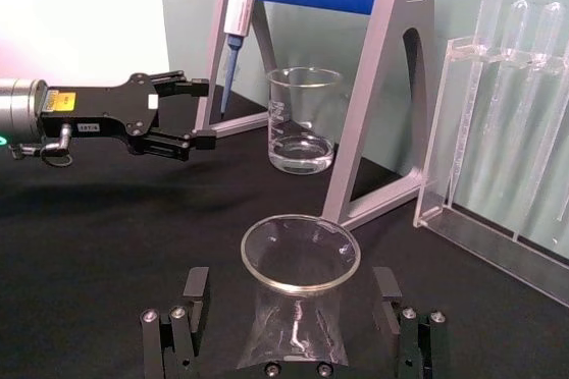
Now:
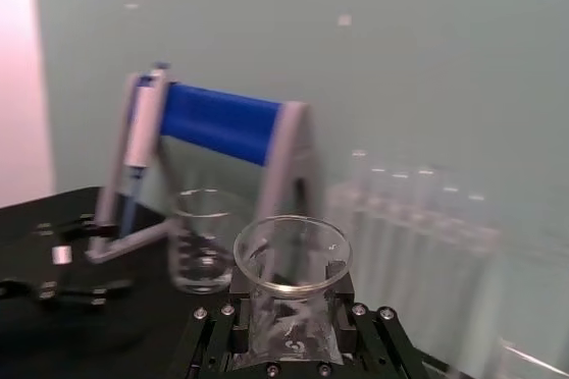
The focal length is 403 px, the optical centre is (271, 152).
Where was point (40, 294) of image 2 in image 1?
[128, 132]
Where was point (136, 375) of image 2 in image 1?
[225, 231]
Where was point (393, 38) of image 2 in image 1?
out of view
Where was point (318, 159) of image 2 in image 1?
[439, 21]
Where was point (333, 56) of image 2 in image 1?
out of view
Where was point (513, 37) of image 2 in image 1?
out of view
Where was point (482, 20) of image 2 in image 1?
out of view
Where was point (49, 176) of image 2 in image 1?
hidden
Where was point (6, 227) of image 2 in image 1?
hidden
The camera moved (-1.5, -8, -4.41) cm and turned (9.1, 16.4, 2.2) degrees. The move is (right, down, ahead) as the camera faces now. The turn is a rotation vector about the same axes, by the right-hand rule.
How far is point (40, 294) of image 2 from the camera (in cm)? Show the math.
In image 1: (128, 132)
Lens distortion: small
With the camera's turn undone = (128, 132) rotated by (-9.1, -16.4, -2.2) degrees = (-22, 208)
Disparity in y = 208 - 294 = -86 px
Pixels from centre = 208 - 152 = 56 px
Depth = (focal length * move down - pixels from centre * move ahead) / disparity = (403 * (-8) - 56 * (-4.41)) / (-86) = (-3224 - (-246.96)) / (-86) = -2977.04 / (-86) = 34.6 cm
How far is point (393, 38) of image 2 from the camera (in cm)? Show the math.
In image 1: out of view, so can't triangulate
Estimated depth: about 42.2 cm
